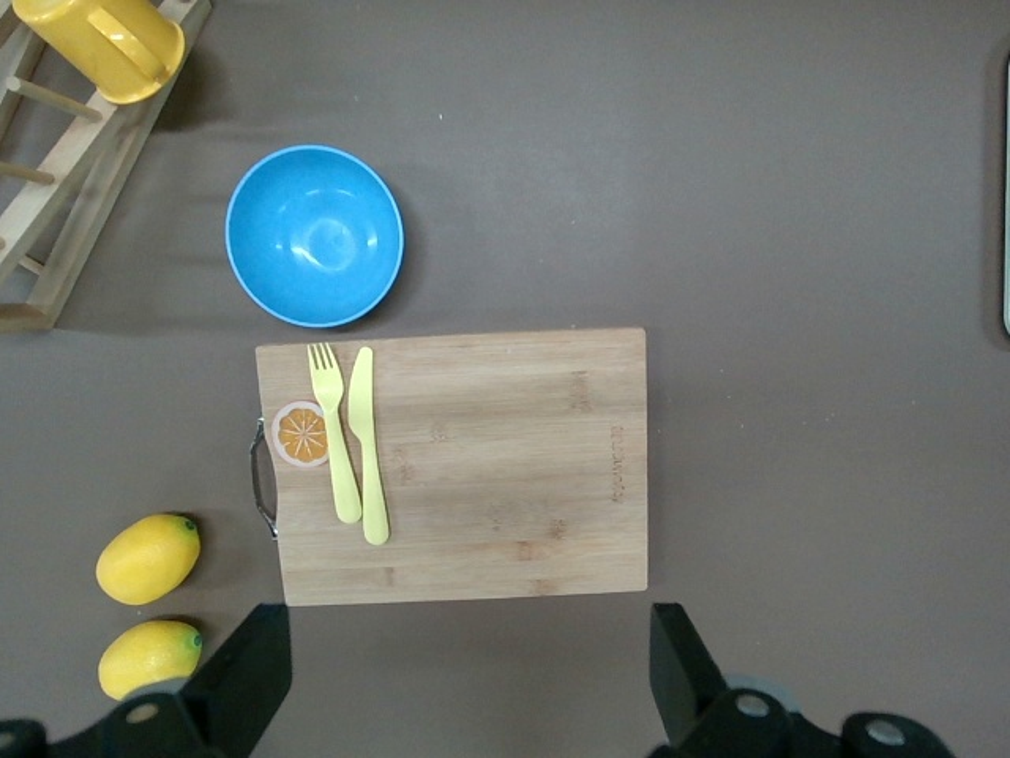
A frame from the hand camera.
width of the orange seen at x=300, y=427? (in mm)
46 millimeters
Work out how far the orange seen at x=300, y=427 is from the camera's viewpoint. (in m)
0.522 meters
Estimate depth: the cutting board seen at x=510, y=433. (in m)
0.527 meters
